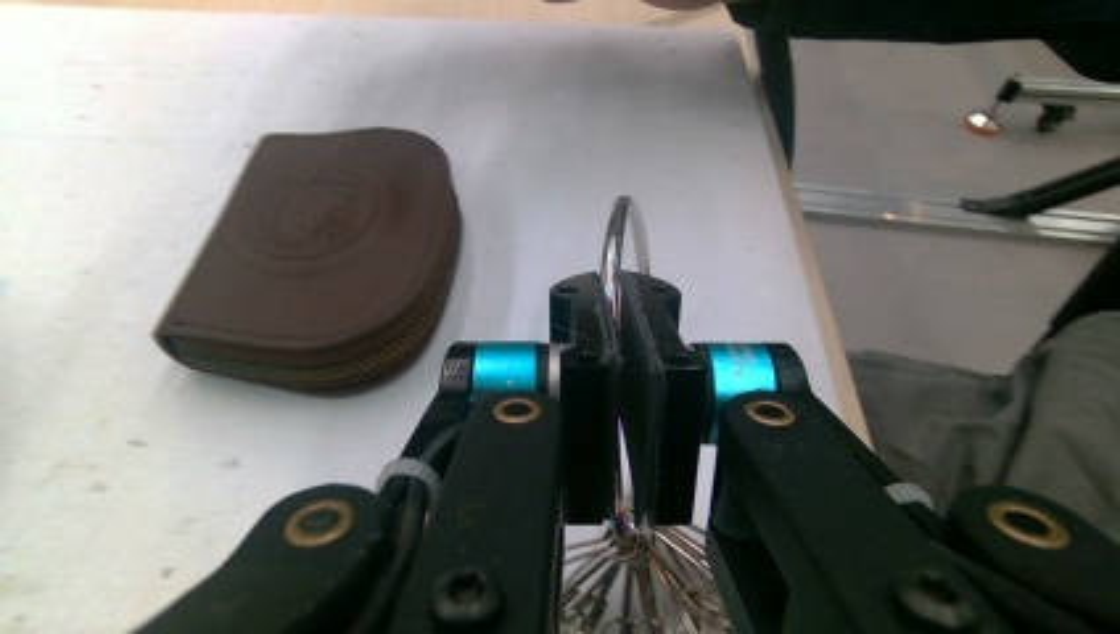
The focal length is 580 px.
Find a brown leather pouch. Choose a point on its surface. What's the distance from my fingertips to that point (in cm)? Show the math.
Where the fingertips would meet: at (609, 354), depth ≈ 11.4 cm
Brown leather pouch: at (305, 310), depth ≈ 17.4 cm
Forward = object depth - fingertip depth = 17.4 - 11.4 = 6.0 cm
Right of the fingertips ≈ -8.7 cm
Down from the fingertips ≈ -0.9 cm
Straight-line distance = √(forward² + right² + down²) = √(6.0² + (-8.7)² + (-0.9)²) = 10.6 cm
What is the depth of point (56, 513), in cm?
16.5
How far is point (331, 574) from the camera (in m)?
0.052
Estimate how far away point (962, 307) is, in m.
1.002
